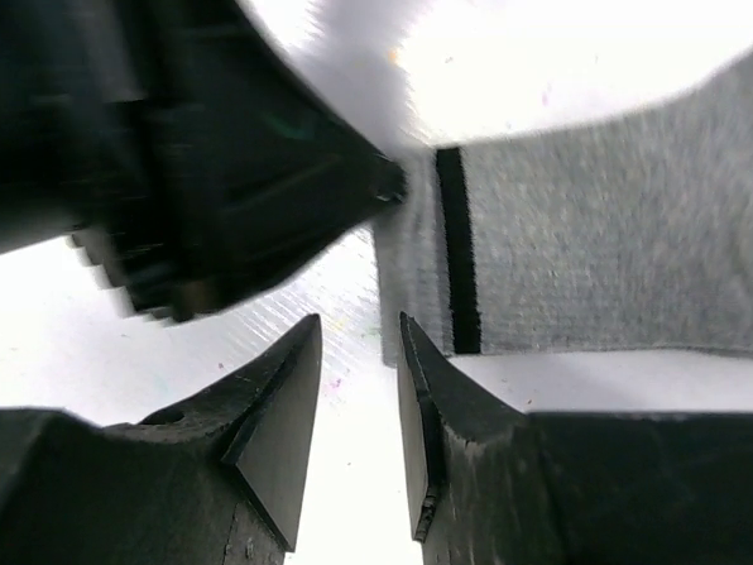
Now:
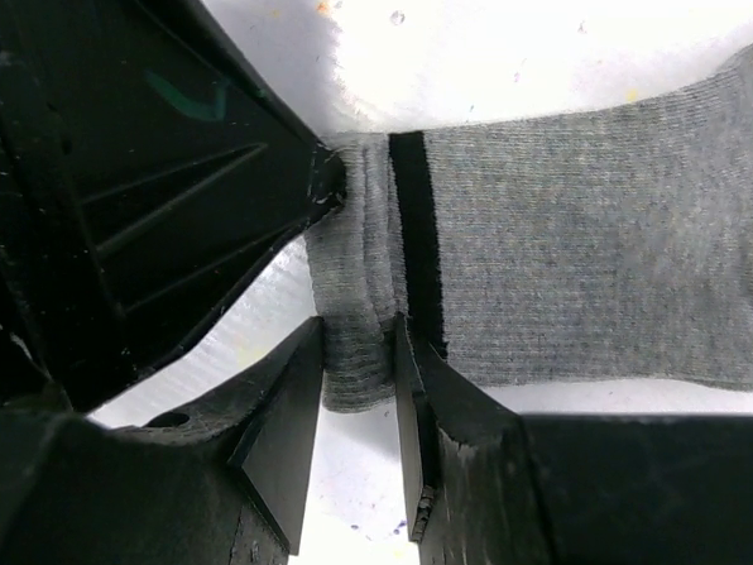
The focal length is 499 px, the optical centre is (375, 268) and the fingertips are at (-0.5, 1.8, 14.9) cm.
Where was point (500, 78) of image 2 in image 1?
[530, 101]
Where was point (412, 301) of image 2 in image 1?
[452, 278]
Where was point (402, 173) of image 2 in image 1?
[445, 178]
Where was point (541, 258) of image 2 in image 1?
[556, 244]
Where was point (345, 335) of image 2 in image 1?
[398, 303]
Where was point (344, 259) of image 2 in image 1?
[401, 242]
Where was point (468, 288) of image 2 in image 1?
[496, 268]
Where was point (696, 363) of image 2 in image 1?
[691, 331]
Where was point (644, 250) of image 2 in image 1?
[643, 237]
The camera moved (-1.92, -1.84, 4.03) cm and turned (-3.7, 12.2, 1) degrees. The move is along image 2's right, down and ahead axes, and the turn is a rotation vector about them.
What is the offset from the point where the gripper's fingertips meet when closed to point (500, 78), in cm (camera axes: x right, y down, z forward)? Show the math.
Same point in image 1: (530, 101)
Lens distortion: small
With the camera's turn undone = (530, 101) rotated by (3.7, -12.2, -1) degrees = (418, 70)
Disparity in x = 418 − 500 = -82 px
Pixels from centre = 418 − 375 = 43 px
Depth = (focal length × move right − pixels from centre × move ahead) ÷ disparity = (499 × (-1.92) − 43 × 4.03) ÷ (-82) = (-958.08 − 173.29) ÷ (-82) = -1131.37 ÷ (-82) = 13.8 cm
Right of the camera = (x − centre x) × depth ÷ focal length = (500 − 375) × 13.8 ÷ 499 = 3.5 cm
Down from the camera = (y − centre y) × depth ÷ focal length = (78 − 268) × 13.8 ÷ 499 = -5.3 cm
Offset = (right, down, depth) − fingertips = (3.5, -5.3, 13.8) − (-0.5, 1.8, 14.9) = (4.0, -7.1, -1.1) cm
Between the fingers? no
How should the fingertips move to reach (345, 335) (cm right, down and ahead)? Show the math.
Same point in image 1: (398, 303)
Lens distortion: small
With the camera's turn undone = (398, 303) rotated by (3.7, -12.2, -1) degrees = (291, 271)
Disparity in y = 271 − 335 = -64 px
Pixels from centre = 271 − 268 = 3 px
Depth = (focal length × move down − pixels from centre × move ahead) ÷ disparity = (499 × (-1.84) − 3 × 4.03) ÷ (-64) = (-918.16 − 12.09) ÷ (-64) = -930.25 ÷ (-64) = 14.5 cm
Right of the camera = (x − centre x) × depth ÷ focal length = (345 − 375) × 14.5 ÷ 499 = -0.9 cm
Down from the camera = (y − centre y) × depth ÷ focal length = (335 − 268) × 14.5 ÷ 499 = 1.9 cm
Offset = (right, down, depth) − fingertips = (-0.9, 1.9, 14.5) − (-0.5, 1.8, 14.9) = (-0.4, 0.1, -0.4) cm
Between the fingers? yes
